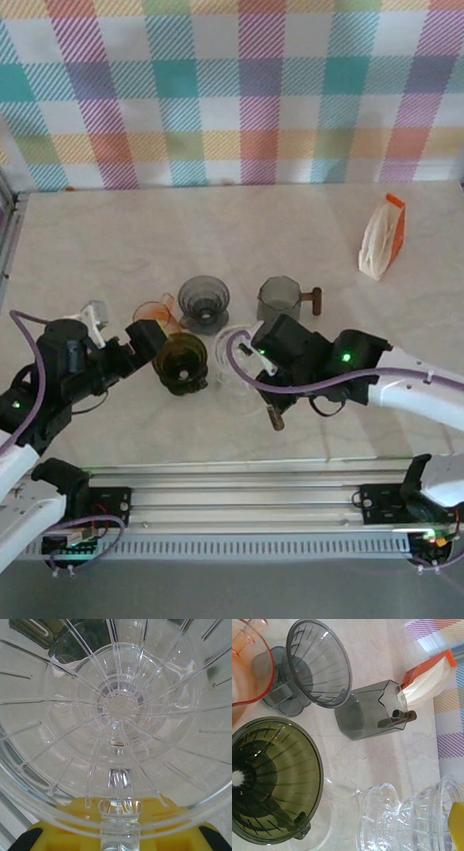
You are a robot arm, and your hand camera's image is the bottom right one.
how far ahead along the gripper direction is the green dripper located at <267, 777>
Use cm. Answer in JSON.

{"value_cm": 12.9}

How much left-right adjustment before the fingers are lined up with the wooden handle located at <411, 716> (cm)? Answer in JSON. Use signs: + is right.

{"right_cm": 14.1}

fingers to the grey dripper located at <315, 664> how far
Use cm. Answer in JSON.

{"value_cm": 24.7}

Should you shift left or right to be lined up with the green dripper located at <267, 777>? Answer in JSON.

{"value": "left"}

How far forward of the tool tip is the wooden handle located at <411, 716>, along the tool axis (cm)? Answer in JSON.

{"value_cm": 31.2}

